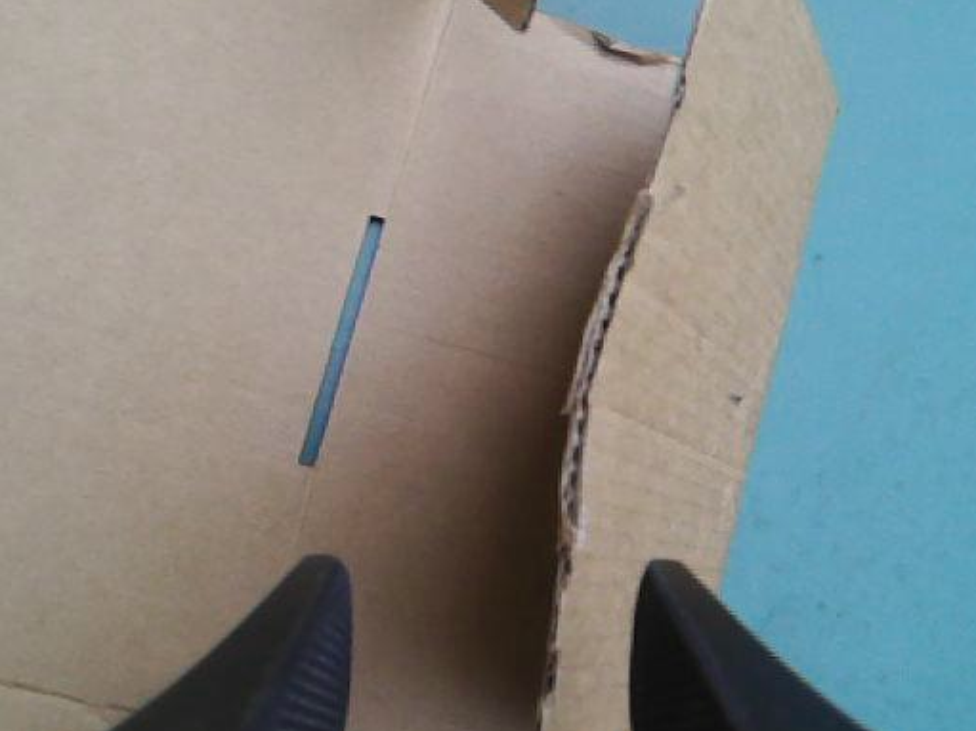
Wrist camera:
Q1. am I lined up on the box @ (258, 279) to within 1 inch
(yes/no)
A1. No

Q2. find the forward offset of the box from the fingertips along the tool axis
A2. Approx. 4.1 inches

